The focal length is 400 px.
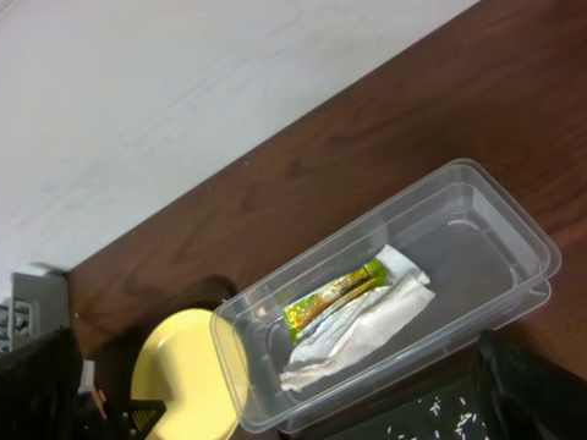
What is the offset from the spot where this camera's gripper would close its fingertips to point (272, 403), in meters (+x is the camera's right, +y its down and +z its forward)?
(-0.018, 0.165, 0.335)

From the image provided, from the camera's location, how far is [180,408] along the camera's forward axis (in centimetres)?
50.9

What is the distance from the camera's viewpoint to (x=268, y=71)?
1.757 feet

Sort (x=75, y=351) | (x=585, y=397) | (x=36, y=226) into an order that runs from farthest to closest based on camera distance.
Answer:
(x=36, y=226), (x=75, y=351), (x=585, y=397)

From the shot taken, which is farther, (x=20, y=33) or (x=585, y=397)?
(x=20, y=33)

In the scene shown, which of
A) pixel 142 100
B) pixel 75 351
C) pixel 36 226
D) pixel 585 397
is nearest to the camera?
pixel 585 397

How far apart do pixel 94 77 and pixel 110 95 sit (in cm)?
2.9

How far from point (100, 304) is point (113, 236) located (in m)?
0.118

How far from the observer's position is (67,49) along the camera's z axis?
425mm

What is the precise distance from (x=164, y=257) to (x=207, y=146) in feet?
0.623

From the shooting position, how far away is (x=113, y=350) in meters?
0.594

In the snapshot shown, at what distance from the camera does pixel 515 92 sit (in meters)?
0.494

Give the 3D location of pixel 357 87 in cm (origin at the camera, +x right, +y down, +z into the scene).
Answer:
(9.5, -19.9, 59.8)

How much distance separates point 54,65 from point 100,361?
0.427 metres

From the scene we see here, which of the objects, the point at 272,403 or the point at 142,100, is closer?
the point at 272,403

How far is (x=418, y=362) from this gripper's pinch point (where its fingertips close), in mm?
365

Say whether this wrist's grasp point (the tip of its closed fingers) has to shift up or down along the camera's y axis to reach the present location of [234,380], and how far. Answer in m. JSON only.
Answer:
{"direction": "down", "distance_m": 0.121}

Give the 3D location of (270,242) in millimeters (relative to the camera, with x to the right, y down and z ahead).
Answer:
(-32, 31, 553)

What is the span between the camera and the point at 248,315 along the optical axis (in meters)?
0.482

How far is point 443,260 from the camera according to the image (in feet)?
1.459

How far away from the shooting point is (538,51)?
0.503m

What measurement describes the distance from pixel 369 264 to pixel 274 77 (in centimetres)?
28.7

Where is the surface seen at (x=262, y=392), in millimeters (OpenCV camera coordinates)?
(-34, 188, 431)

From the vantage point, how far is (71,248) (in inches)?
26.12

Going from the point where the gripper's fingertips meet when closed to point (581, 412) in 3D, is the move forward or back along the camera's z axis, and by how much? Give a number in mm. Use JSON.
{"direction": "back", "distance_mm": 29}

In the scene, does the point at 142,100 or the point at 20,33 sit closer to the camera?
the point at 20,33

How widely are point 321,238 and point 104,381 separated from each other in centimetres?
38.9
